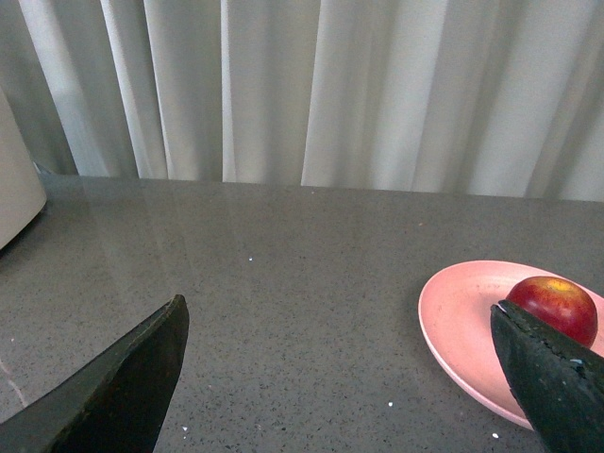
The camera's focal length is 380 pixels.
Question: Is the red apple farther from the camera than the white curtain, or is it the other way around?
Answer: The white curtain.

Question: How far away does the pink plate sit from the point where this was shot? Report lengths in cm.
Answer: 44.1 centimeters.

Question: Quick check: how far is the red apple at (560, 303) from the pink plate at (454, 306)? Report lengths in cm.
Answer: 11.4 centimeters.

